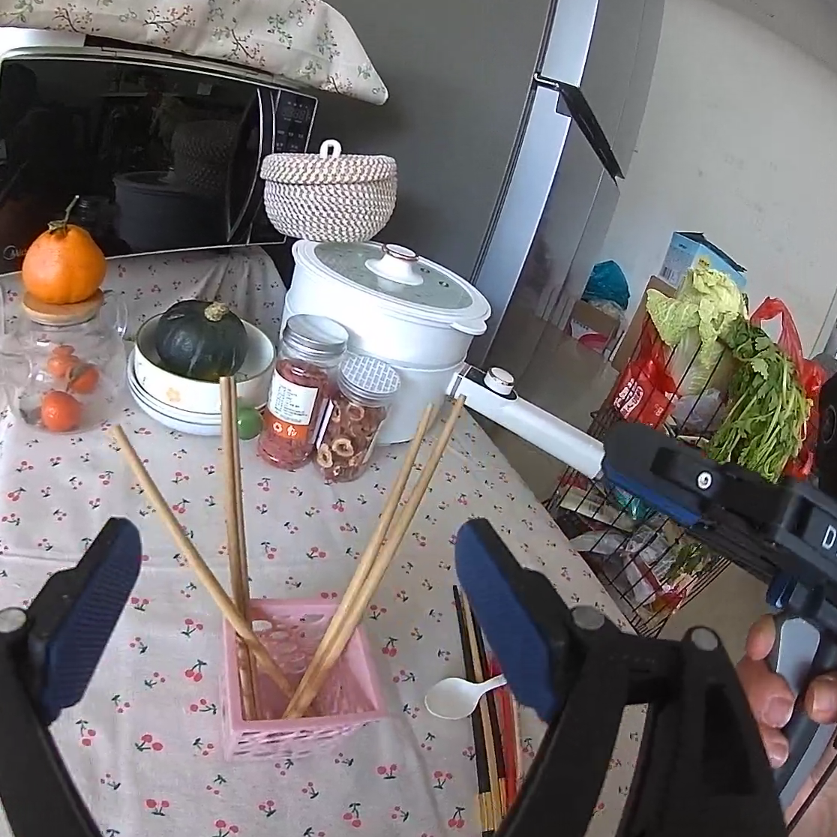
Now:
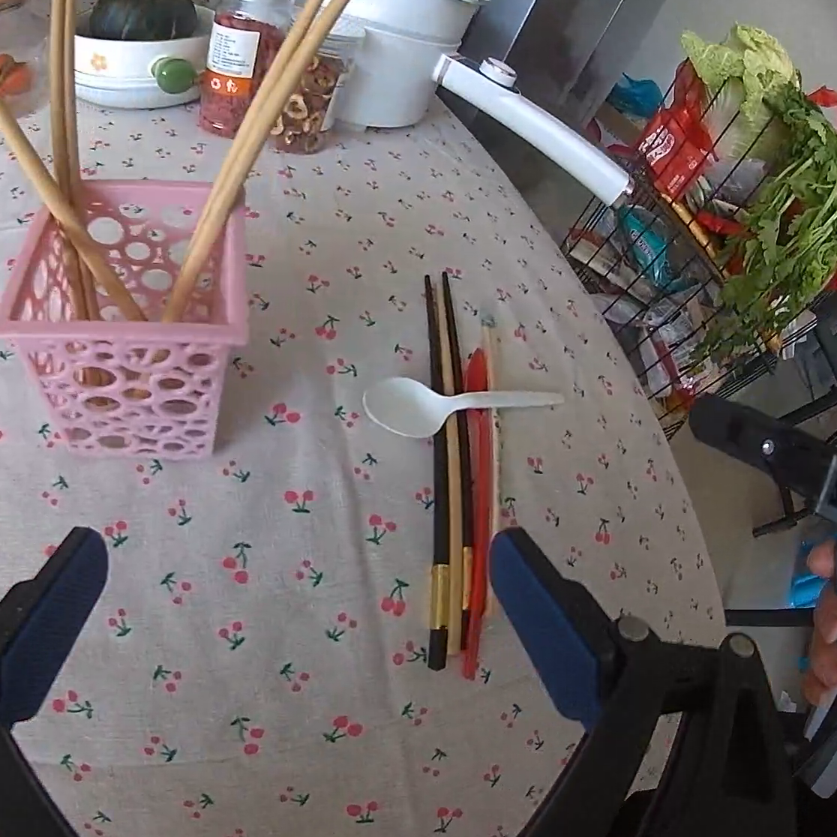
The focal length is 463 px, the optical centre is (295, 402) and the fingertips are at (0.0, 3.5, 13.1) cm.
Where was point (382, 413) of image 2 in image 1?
[436, 707]
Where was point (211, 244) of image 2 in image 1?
[342, 645]
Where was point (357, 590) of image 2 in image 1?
[432, 818]
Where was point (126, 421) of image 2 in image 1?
[282, 746]
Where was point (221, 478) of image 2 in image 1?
[334, 765]
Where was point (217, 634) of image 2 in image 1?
out of view
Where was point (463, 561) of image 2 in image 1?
[500, 787]
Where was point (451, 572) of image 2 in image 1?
[492, 796]
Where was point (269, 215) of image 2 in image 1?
[333, 553]
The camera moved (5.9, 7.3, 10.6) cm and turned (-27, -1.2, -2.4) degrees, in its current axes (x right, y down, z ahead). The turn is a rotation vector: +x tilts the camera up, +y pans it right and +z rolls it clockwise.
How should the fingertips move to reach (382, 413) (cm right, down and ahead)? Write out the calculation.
Same point in image 1: (436, 707)
Lens distortion: too large to triangulate
Estimated depth ≈ 24.3 cm
Right of the camera = (x − centre x) × depth / focal length = (382 − 295) × 24.3 / 463 = 4.6 cm
Down from the camera = (y − centre y) × depth / focal length = (413 − 402) × 24.3 / 463 = 0.6 cm
Offset = (right, down, depth) − fingertips = (4.6, 0.6, 24.3) − (0.0, 3.5, 13.1) = (4.6, -2.9, 11.2) cm
If I closed now, would that point be between the fingertips? no
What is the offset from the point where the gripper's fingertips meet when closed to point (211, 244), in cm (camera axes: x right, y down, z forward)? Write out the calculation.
Same point in image 1: (342, 645)
Lens distortion: too large to triangulate
Estimated depth ≈ 15.7 cm
Right of the camera ≈ -3.0 cm
Down from the camera ≈ -5.7 cm
Offset = (right, down, depth) − fingertips = (-3.0, -5.7, 15.7) − (0.0, 3.5, 13.1) = (-3.0, -9.2, 2.6) cm
If I closed now, would that point be between the fingertips? no
